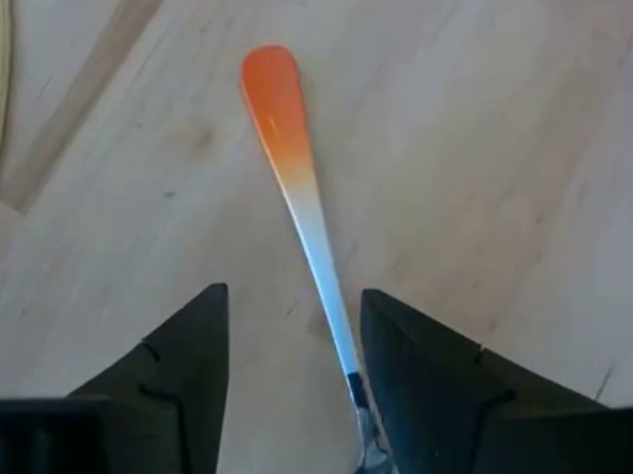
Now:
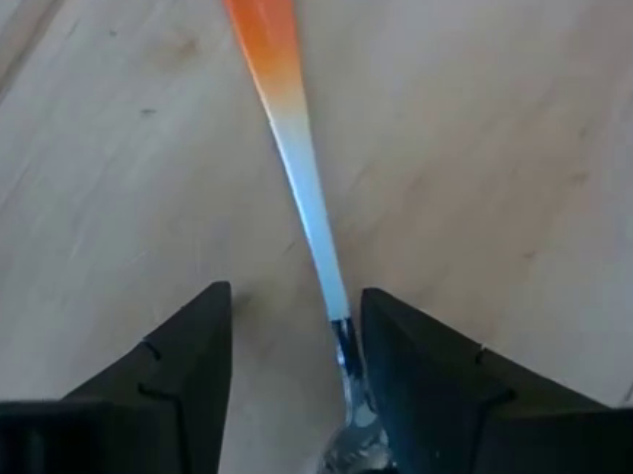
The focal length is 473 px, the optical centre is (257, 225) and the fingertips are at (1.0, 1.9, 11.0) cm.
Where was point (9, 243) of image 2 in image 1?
[52, 303]
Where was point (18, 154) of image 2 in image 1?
[59, 228]
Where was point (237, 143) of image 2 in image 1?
[249, 219]
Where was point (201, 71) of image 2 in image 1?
[217, 159]
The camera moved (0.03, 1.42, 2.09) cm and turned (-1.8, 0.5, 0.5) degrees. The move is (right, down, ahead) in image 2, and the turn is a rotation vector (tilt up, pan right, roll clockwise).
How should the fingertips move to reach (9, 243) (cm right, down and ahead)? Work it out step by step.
Match in image 1: (52, 303)
Lens distortion: small
With the camera's turn undone = (52, 303) rotated by (1.8, -0.5, -0.5) degrees = (49, 290)
Shift in y = 290 - 243 = 47 px
Pixels from centre = 290 - 225 = 65 px
Depth = (focal length * move down - pixels from centre * move ahead) / shift = (473 * 1.42 - 65 * 2.09) / 47 = (671.66 - 135.85) / 47 = 535.81 / 47 = 11.4 cm
Right of the camera = (x - centre x) * depth / focal length = (9 - 257) * 11.4 / 473 = -6.0 cm
Down from the camera = (y - centre y) * depth / focal length = (243 - 225) * 11.4 / 473 = 0.4 cm
From the fingertips = (right, down, depth) - fingertips = (-6.0, 0.4, 11.4) - (1.0, 1.9, 11.0) = (-7.0, -1.5, 0.4) cm
If I closed now, would that point be between the fingertips? no
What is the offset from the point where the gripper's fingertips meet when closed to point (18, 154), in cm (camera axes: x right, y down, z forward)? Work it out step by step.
Match in image 1: (59, 228)
Lens distortion: small
With the camera's turn undone = (59, 228) rotated by (1.8, -0.5, -0.5) degrees = (54, 215)
Shift in y = 215 - 154 = 61 px
Pixels from centre = 215 - 225 = -10 px
Depth = (focal length * move down - pixels from centre * move ahead) / shift = (473 * 1.42 - (-10) * 2.09) / 61 = (671.66 - (-20.9)) / 61 = 692.56 / 61 = 11.4 cm
Right of the camera = (x - centre x) * depth / focal length = (18 - 257) * 11.4 / 473 = -5.8 cm
Down from the camera = (y - centre y) * depth / focal length = (154 - 225) * 11.4 / 473 = -1.7 cm
From the fingertips = (right, down, depth) - fingertips = (-5.8, -1.7, 11.4) - (1.0, 1.9, 11.0) = (-6.8, -3.6, 0.4) cm
If I closed now, would that point be between the fingertips? no
